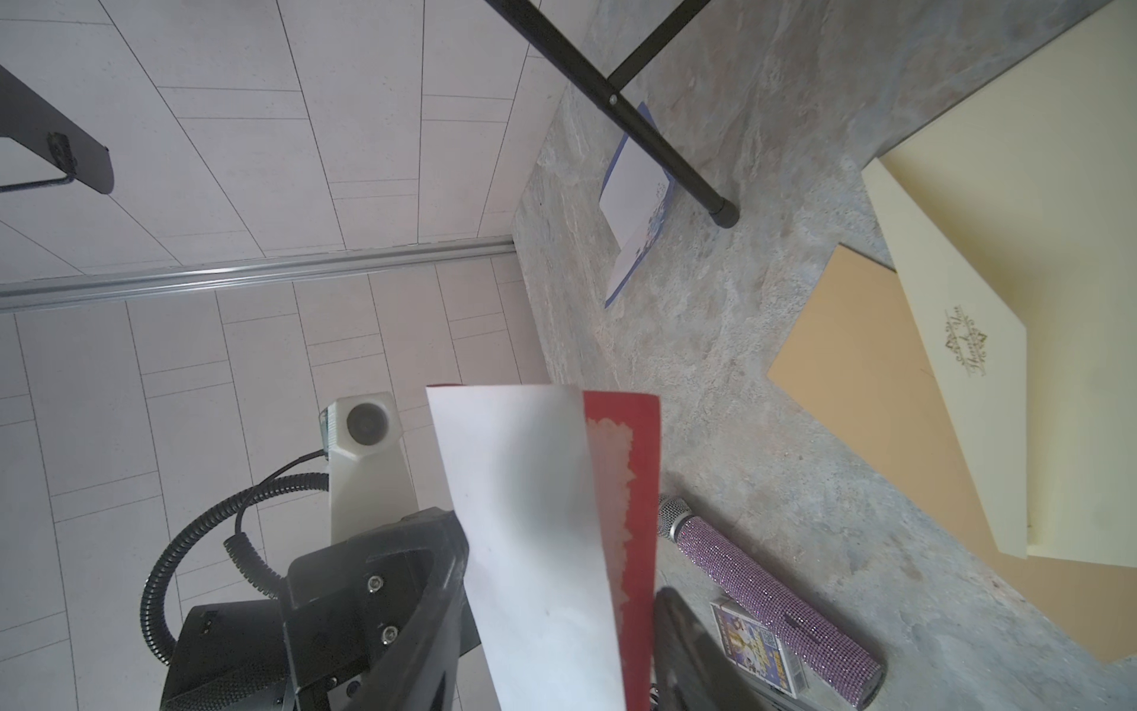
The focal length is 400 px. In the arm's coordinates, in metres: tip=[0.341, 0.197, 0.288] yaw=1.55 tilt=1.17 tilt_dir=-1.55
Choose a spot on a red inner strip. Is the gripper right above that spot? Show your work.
Red inner strip: pixel (636, 493)
Spot straight below the gripper: (557, 602)
Offset right in the image: about 0.002 m
Offset up in the image: about 0.028 m
Image right, in the arm's axes = (cos(yaw), sin(yaw)) = (cos(1.55), sin(1.55)) = (0.021, 1.000)
Image up, in the arm's axes = (-sin(yaw), cos(yaw)) = (-1.000, 0.021)
Move = offset right * image right + offset up * image up = 0.002 * (0.021, 1.000) + 0.028 * (-1.000, 0.021) = (-0.028, 0.003) m
Target = tip + move = (0.341, 0.197) + (-0.028, 0.003) = (0.313, 0.200) m
Distance to move = sqrt((-0.028)^2 + 0.003^2) = 0.028 m
Lined up (within 0.02 m)? 0.028 >= 0.02, so no
